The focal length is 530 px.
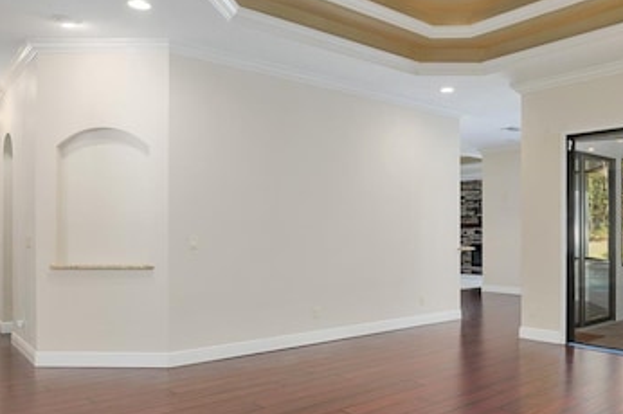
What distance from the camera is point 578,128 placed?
18.1ft

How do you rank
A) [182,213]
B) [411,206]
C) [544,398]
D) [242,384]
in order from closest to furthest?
[544,398], [242,384], [182,213], [411,206]

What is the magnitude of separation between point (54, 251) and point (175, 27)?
2414 mm

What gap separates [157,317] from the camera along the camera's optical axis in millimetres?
5378

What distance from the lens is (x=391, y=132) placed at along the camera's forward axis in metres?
6.98

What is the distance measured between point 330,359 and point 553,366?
2192 millimetres

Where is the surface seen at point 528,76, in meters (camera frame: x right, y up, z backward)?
(2.46, 1.49, -5.79)

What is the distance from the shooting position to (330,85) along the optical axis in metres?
6.44

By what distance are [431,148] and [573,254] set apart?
255 centimetres

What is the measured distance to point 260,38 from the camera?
5.23 m

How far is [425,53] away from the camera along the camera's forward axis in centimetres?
592

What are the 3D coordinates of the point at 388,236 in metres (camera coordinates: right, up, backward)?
(1.01, -0.39, -6.87)

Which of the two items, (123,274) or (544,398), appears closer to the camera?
(544,398)

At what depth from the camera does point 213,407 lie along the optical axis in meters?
4.07

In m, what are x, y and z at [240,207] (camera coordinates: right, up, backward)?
(-0.70, -0.02, -5.82)

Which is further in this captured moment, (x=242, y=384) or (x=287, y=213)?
(x=287, y=213)

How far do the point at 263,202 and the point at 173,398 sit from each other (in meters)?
2.29

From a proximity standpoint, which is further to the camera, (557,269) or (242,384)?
(557,269)

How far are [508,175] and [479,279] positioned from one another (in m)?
2.84

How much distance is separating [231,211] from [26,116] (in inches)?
92.4

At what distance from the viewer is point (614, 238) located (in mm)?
5759

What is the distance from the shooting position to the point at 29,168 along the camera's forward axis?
6.01 metres

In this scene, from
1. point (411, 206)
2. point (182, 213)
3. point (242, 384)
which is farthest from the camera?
point (411, 206)
